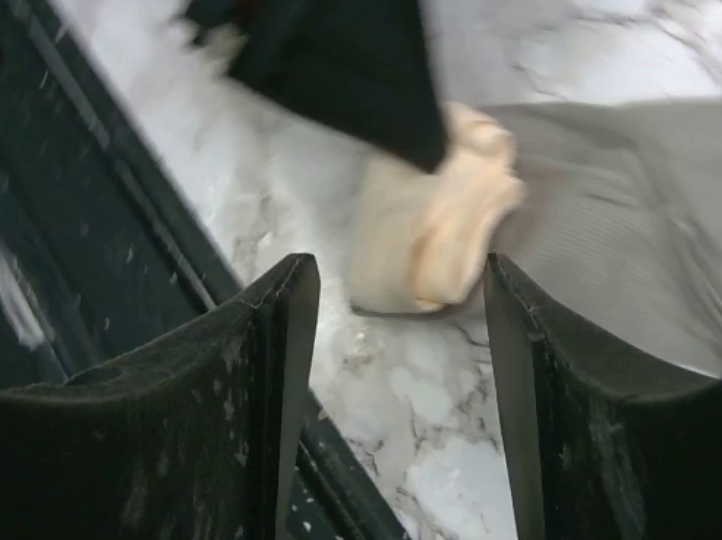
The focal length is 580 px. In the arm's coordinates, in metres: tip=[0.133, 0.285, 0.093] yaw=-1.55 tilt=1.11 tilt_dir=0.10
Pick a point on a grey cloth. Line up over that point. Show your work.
Grey cloth: pixel (713, 229)
Going straight down, the gripper lands at: (431, 284)
Error right in the image ≈ 0.103 m
Error up in the image ≈ 0.021 m
Image right, in the arm's axes = (cos(yaw), sin(yaw)) = (cos(-1.55), sin(-1.55)) = (0.021, -1.000)
Image up, in the arm's axes = (-sin(yaw), cos(yaw)) = (1.000, 0.021)
Move = error right × image right + error up × image up = 0.103 × (0.021, -1.000) + 0.021 × (1.000, 0.021) = (0.023, -0.103) m
New position = tip + move = (0.133, 0.285) + (0.023, -0.103) = (0.156, 0.182) m
Distance to move = √(0.023² + (-0.103)²) = 0.106 m
Lined up already (within 0.02 m)? 0.106 ≥ 0.02, so no
